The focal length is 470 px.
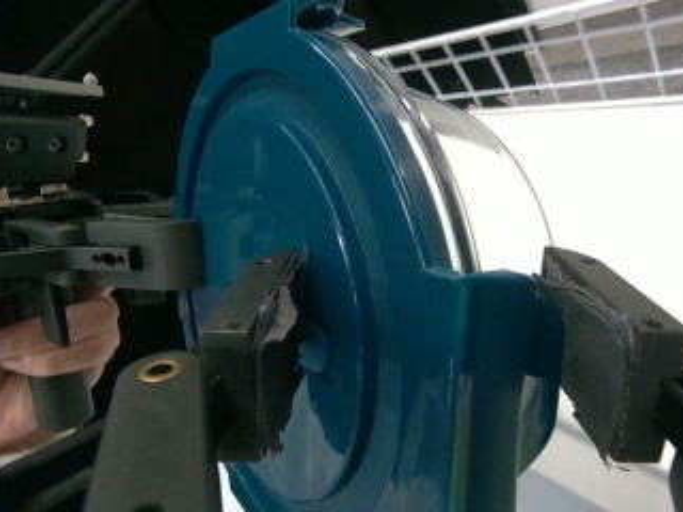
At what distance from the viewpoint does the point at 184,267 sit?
0.18 metres

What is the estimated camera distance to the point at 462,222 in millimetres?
77

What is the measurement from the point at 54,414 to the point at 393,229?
0.822ft

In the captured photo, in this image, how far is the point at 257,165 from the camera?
128 mm

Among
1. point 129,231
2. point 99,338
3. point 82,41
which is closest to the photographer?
point 129,231

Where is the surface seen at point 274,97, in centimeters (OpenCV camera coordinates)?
(-1.6, -3.8, 11.3)

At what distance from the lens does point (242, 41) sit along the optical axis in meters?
0.12

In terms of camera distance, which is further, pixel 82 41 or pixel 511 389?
pixel 82 41

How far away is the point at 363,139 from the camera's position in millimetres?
82

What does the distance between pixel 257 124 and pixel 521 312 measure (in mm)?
86

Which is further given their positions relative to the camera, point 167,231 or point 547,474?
point 547,474

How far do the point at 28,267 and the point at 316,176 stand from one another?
4.77 inches

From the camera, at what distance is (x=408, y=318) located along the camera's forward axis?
7.5 centimetres

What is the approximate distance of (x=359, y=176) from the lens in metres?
0.08

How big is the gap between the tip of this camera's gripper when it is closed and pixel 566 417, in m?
0.27

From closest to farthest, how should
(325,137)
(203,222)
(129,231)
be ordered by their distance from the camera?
(325,137)
(129,231)
(203,222)

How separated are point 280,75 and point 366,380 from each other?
69 millimetres

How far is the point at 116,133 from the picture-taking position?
3.596ft

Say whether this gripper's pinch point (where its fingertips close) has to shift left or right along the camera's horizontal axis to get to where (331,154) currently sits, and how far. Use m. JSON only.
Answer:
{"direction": "left", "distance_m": 0.020}

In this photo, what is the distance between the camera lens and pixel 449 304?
66 mm

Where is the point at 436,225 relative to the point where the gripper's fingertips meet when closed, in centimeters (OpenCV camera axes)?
(-0.3, -1.1, -3.7)

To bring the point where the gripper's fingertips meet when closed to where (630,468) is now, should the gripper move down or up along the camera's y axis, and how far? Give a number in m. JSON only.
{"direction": "down", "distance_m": 0.128}

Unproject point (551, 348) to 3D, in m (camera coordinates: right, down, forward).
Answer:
(0.037, 0.016, 0.079)

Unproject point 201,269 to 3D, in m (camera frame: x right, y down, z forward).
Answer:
(-0.056, 0.006, 0.193)

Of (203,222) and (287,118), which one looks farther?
(203,222)
